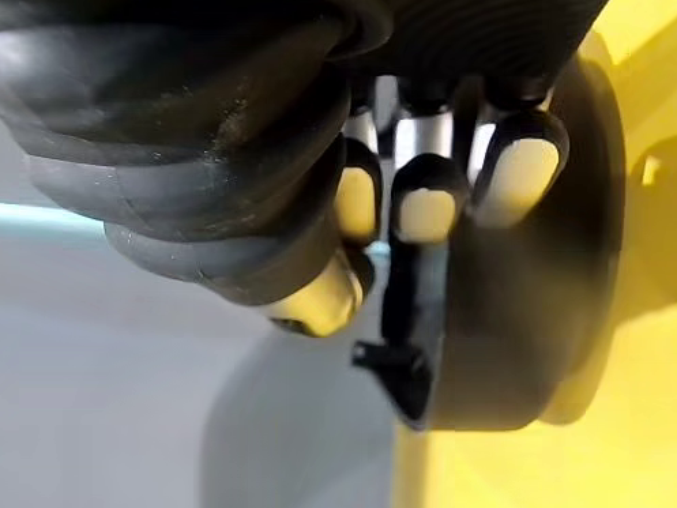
which of the spot at <433, 91> and the spot at <384, 32> does the camera see from farther away
Reply in plain English.
Answer:
When the spot at <433, 91> and the spot at <384, 32> are compared by camera distance, the farther is the spot at <433, 91>.
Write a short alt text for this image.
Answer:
Close-up of a black robotic hand at a dark rounded object against grey and yellow surfaces.
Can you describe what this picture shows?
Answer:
A black robotic hand with pale fingertip pads is close to a dark, rounded object, with a bright yellow surface on the right and a grey one on the left.
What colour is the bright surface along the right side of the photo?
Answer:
Bright yellow
Depth of the point at <533, 309> from the viewer? In inches, please. Reply in plain English.
Answer:
From the lens, the point at <533, 309> is about 5.7 inches away.
